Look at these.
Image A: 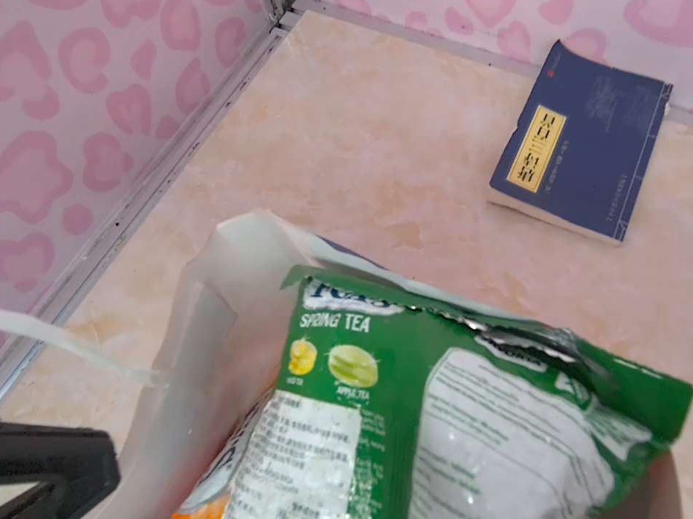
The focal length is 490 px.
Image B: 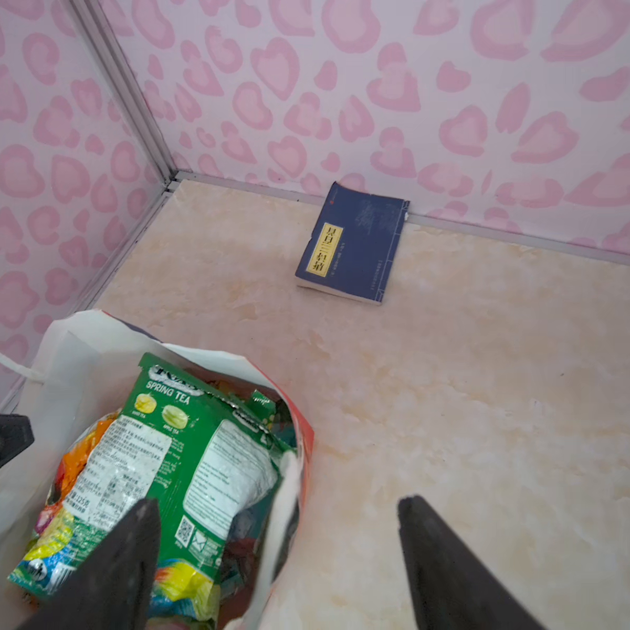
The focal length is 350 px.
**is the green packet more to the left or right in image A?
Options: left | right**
right

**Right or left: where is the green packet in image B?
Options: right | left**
left

